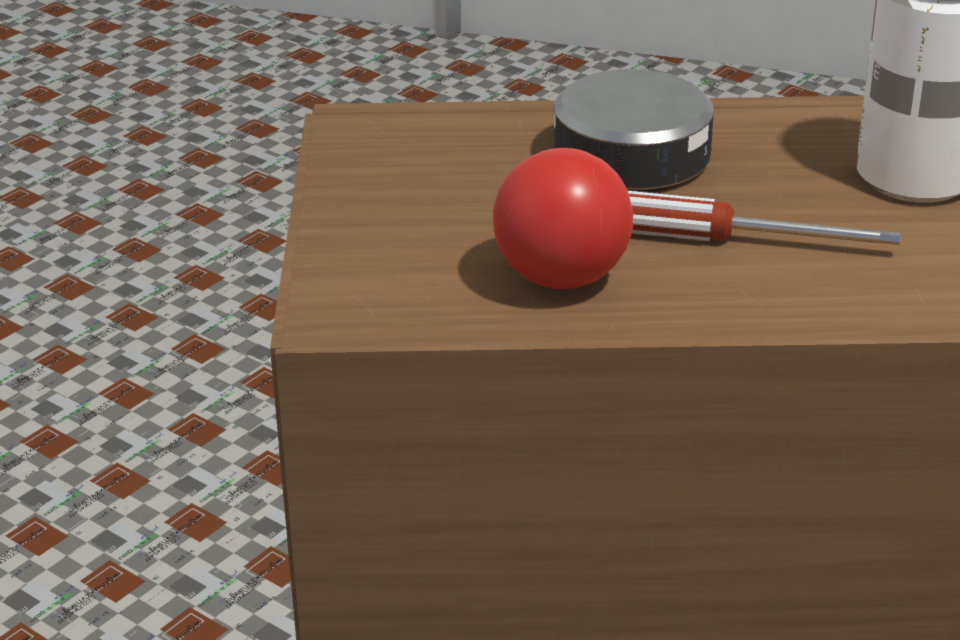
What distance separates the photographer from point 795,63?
4354 mm

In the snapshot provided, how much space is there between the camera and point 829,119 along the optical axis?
3.293 feet

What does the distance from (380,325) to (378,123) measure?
208 millimetres

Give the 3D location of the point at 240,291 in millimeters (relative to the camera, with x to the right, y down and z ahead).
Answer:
(-477, -57, 3541)

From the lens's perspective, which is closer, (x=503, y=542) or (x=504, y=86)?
(x=503, y=542)

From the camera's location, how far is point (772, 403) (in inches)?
32.74

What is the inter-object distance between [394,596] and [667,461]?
15.7 centimetres

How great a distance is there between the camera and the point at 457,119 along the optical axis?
1.01 metres

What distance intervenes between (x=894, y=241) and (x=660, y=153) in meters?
0.13

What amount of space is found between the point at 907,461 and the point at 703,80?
3554 mm

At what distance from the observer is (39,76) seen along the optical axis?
4.38m

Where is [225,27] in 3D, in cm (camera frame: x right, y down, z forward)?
(-66.1, -76.0, 462.1)

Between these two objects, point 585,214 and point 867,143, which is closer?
point 585,214

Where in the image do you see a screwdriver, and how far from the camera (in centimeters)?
[722, 221], 87.9 centimeters

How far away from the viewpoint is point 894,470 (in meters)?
0.85

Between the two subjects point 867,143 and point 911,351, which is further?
point 867,143

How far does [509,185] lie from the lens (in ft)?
2.72

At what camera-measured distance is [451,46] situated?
4509mm

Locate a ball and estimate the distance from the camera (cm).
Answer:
(562,218), 81.2 cm
